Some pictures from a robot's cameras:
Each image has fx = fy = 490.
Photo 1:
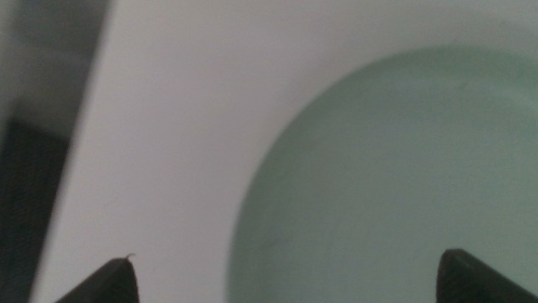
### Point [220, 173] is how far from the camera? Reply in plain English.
Point [220, 173] appears at a camera distance of 9 inches.

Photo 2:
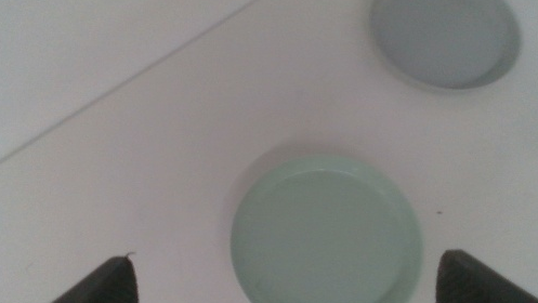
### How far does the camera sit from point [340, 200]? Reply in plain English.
The photo places point [340, 200] at a depth of 20 inches.

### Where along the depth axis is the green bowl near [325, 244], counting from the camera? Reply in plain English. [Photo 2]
The range from the camera to the green bowl near [325, 244] is 19 inches.

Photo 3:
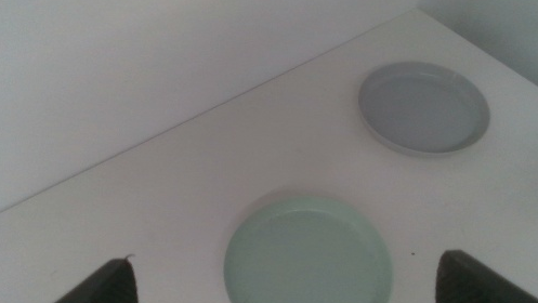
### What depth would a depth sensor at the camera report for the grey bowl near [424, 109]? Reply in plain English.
The grey bowl near [424, 109] is at a depth of 29 inches.

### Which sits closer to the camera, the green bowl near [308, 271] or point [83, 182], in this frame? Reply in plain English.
When the green bowl near [308, 271] and point [83, 182] are compared by distance to the camera, the closer is the green bowl near [308, 271].

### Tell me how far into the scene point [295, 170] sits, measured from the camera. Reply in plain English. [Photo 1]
Point [295, 170] has a depth from the camera of 9 inches.

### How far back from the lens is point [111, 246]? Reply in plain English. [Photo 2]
Point [111, 246] appears at a camera distance of 19 inches.

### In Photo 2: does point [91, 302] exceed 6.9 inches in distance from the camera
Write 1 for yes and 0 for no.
0

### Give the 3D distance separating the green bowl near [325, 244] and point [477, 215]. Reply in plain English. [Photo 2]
The real-world distance between the green bowl near [325, 244] and point [477, 215] is approximately 7 inches.

